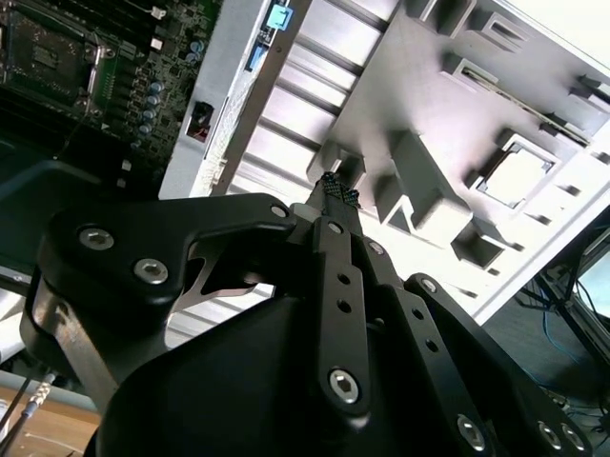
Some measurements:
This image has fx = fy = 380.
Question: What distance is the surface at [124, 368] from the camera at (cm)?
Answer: About 6.5 cm.

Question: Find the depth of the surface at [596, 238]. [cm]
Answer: About 112.4 cm.

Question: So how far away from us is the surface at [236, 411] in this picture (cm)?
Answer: About 5.8 cm.

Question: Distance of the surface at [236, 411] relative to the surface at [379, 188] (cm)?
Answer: About 34.5 cm.

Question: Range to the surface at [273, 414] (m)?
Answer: About 0.061 m.

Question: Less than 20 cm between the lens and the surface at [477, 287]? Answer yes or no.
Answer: No.

